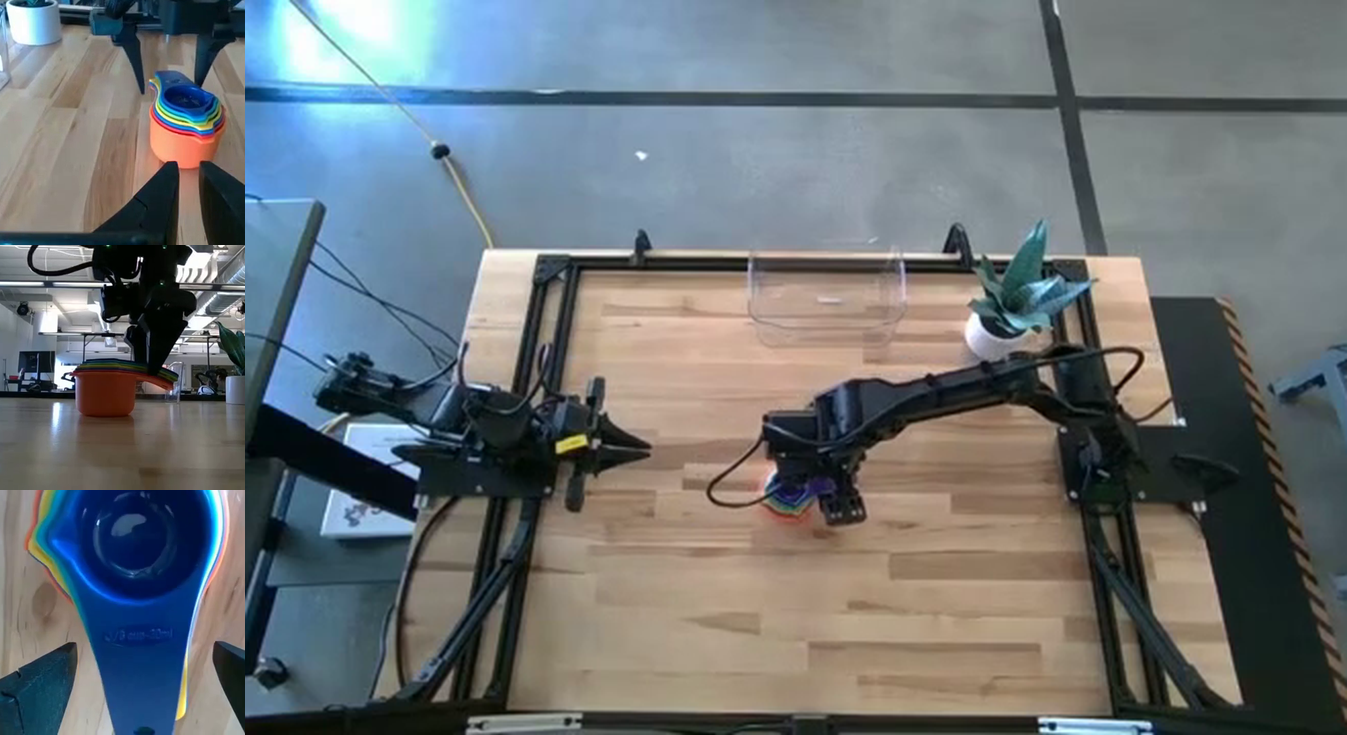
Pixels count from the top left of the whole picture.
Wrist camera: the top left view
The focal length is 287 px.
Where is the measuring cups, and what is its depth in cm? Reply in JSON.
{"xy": [187, 123], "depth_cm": 28.5}
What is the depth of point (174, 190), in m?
0.080
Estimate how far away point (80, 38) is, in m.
0.639
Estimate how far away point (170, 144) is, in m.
0.297
